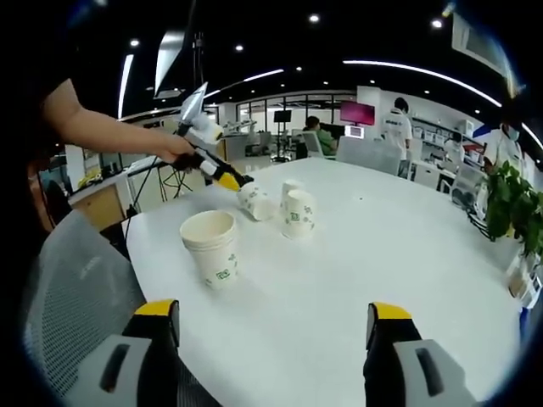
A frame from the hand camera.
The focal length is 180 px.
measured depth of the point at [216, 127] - 346mm.
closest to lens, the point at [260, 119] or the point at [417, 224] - The point at [417, 224].
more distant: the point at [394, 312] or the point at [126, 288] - The point at [126, 288].
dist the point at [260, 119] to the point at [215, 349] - 6108mm.
